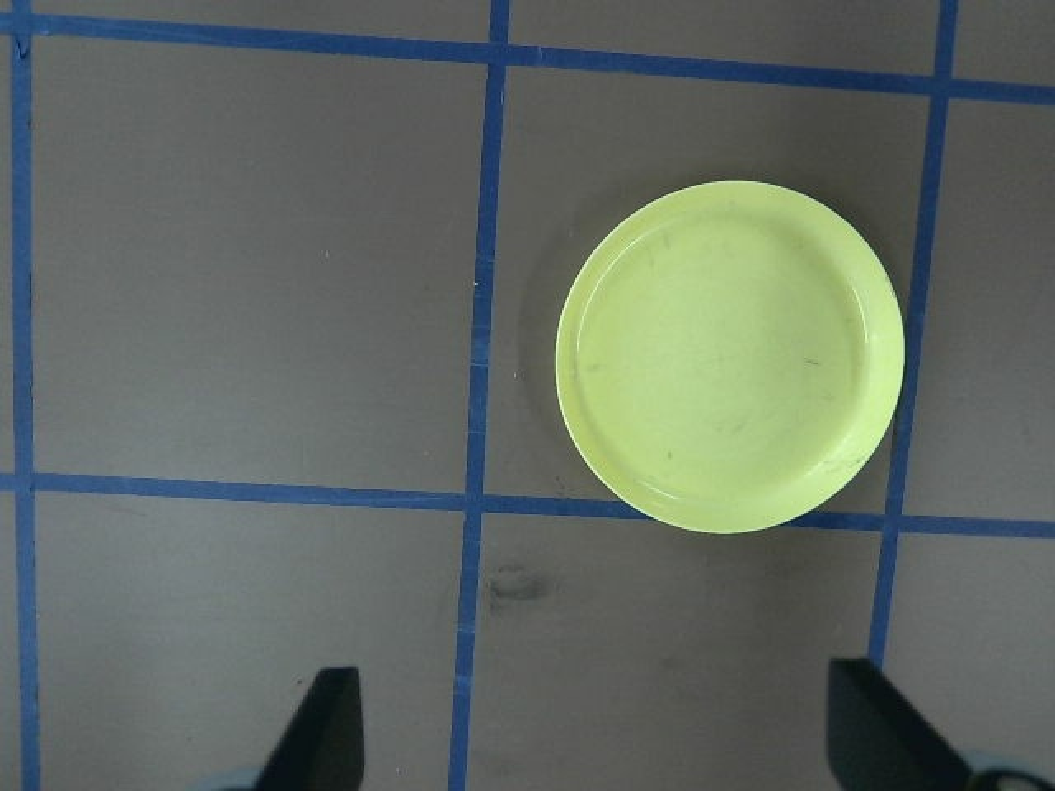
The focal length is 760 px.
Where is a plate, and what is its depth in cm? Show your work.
Position in the image: (729, 353)
Opposite edges: (729, 182), (729, 533)
Span in pixels = 533 - 182 = 351 px
Real span ≈ 18.7 cm
Distance = focal length · real span / span in pixels = 760 · 18.7 / 351 = 40.5 cm
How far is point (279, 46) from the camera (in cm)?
39.0
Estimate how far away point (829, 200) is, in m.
0.410
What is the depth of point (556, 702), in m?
0.442
